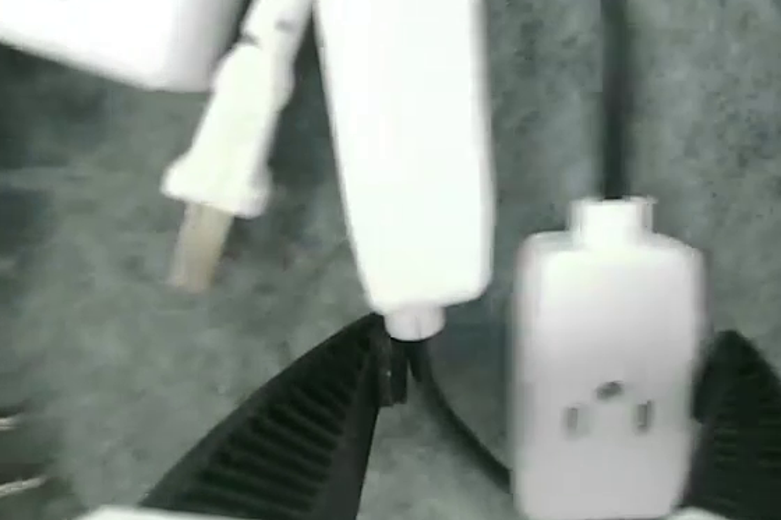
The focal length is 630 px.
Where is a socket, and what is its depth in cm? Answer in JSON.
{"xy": [607, 379], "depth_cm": 11.0}
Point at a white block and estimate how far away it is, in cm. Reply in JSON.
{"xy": [406, 121], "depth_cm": 9.4}
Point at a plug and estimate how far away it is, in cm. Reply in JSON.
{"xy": [230, 158], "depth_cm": 9.7}
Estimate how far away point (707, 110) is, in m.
0.115
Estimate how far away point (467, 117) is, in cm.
9.6
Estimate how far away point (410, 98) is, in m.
0.093
